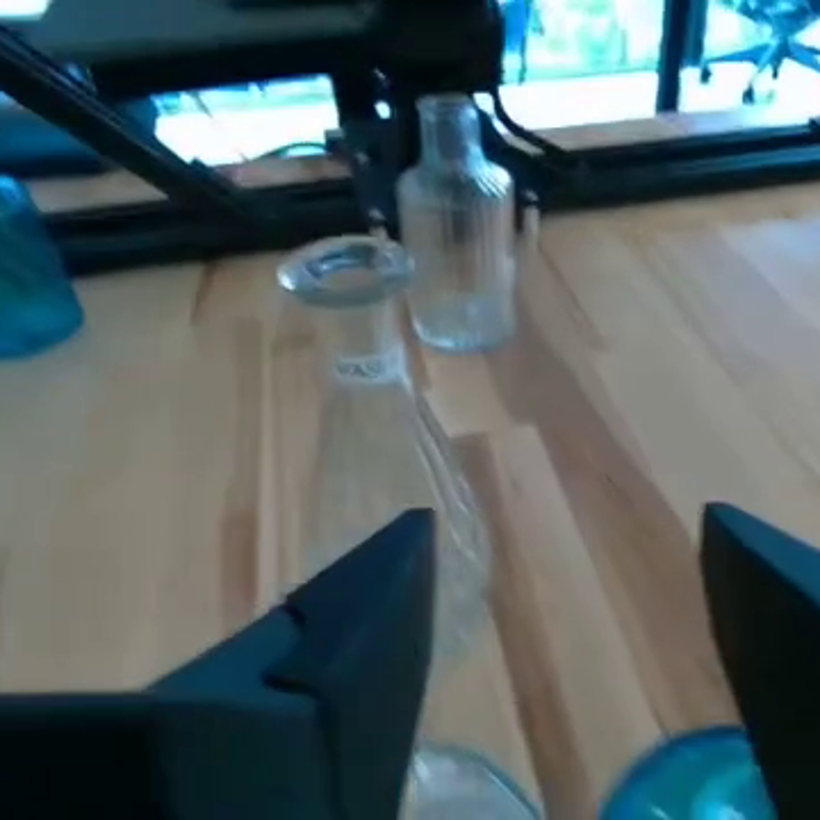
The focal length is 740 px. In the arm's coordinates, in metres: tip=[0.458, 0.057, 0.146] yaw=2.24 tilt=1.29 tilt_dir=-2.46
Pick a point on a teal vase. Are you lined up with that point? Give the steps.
Teal vase: at (693, 782)
Spot straight below the gripper: below the picture
Error right in the picture ≈ 0.025 m
Error up in the picture ≈ -0.003 m
Picture right, in the arm's axes = (cos(yaw), sin(yaw)) = (cos(2.24), sin(2.24)) = (-0.620, 0.784)
Picture up, in the arm's axes = (-sin(yaw), cos(yaw)) = (-0.784, -0.620)
Move = error right × picture right + error up × picture up = 0.025 × (-0.620, 0.784) + (-0.003) × (-0.784, -0.620) = (-0.013, 0.021) m
Goal = tip + move = (0.458, 0.057) + (-0.013, 0.021) = (0.445, 0.078) m
Distance to move = √((-0.013)² + 0.021²) = 0.025 m
Lined up (within 0.02 m)? 0.025 ≥ 0.02, so no
